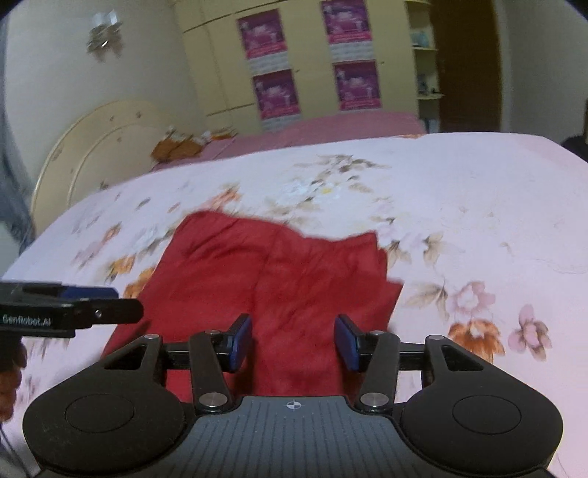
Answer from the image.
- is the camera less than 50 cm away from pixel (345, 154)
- no
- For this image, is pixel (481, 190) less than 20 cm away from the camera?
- no
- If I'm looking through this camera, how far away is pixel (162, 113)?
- ~178.1 cm
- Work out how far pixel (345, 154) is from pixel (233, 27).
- ~225.1 cm
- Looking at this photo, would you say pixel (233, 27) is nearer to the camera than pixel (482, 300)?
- no
